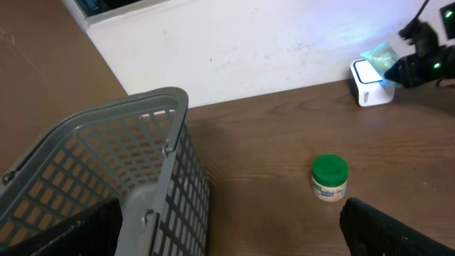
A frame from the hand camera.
If you want to line up with the container at <329, 173>, is it a left or a right move?
Right.

The container at <329, 173>: how far in front of the fingers, along the direction the hand points?
28.4 centimetres.

